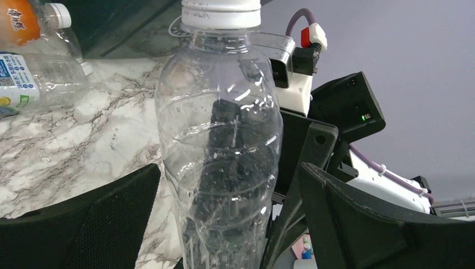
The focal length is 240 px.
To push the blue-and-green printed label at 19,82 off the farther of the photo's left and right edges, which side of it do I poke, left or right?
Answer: left
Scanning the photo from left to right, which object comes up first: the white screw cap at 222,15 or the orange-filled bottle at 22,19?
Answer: the orange-filled bottle
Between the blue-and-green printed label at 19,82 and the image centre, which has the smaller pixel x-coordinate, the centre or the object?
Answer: the object
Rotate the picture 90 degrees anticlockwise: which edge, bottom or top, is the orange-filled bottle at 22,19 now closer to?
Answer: bottom
